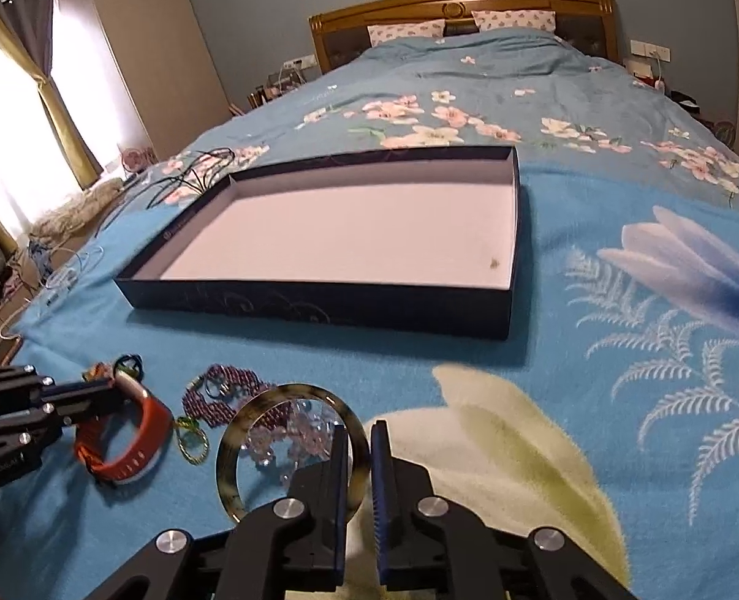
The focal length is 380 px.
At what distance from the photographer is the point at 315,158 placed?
348mm

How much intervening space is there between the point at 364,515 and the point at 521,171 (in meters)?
0.289

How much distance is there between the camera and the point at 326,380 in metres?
0.179

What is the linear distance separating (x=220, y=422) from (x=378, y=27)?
229.3cm

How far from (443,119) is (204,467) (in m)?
0.694

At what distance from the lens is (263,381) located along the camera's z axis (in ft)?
0.612

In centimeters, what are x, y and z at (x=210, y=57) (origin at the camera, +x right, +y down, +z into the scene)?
(-121.0, -196.8, 233.3)

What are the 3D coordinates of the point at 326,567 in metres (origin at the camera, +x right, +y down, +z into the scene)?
(-0.008, 0.051, 0.058)

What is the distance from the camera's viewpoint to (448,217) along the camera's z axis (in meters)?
0.268

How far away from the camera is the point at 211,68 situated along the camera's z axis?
237.7cm

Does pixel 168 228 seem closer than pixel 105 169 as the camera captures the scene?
Yes

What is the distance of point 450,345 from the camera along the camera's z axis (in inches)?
7.05

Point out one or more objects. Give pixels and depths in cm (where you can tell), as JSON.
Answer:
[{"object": "bangle", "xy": [231, 471]}, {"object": "empty box", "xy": [317, 303], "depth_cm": 19.8}, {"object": "bed", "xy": [630, 349], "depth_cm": 15.1}]

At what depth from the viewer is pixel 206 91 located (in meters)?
2.402

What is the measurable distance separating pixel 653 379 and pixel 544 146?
0.522 meters

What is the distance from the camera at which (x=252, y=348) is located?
208 millimetres

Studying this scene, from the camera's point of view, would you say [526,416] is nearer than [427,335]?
Yes
